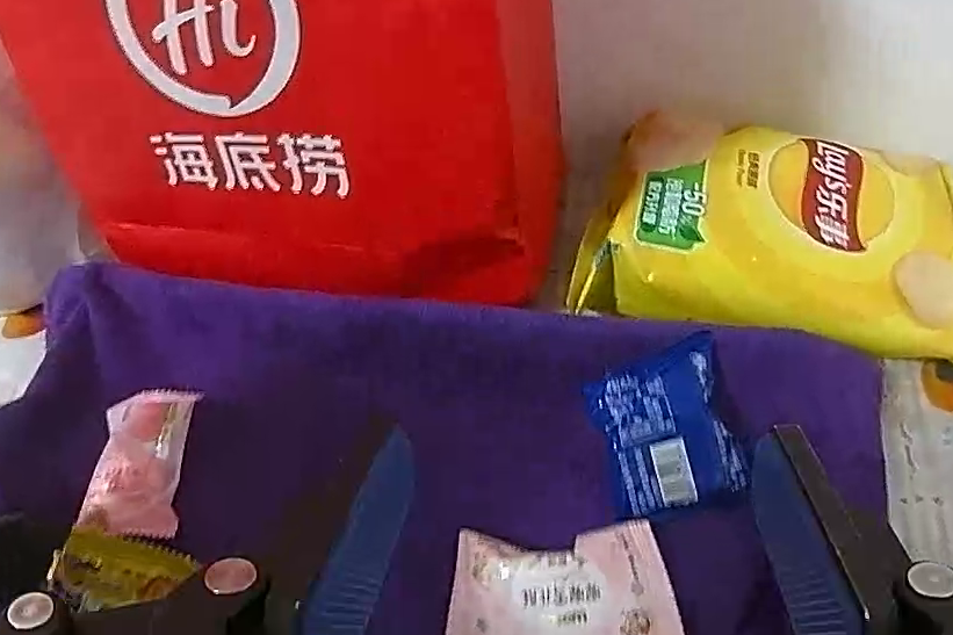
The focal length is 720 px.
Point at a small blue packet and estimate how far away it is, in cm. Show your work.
Position in the image: (668, 425)
Edges: (643, 363), (689, 506)
Apparent size = √((689 - 643)² + (506 - 363)²) = 150 px
Physical size ≈ 5.5 cm
Distance from the camera = focal length × physical size / apparent size = 720 × 5.5 / 150 = 26.4 cm
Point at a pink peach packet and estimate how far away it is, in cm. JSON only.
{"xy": [142, 471], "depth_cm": 23.3}
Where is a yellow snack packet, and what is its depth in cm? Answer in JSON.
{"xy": [122, 564], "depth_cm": 17.9}
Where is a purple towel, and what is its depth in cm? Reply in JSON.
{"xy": [476, 384], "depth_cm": 27.5}
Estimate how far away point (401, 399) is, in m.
0.277
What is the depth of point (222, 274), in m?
0.303
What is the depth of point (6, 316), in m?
0.319
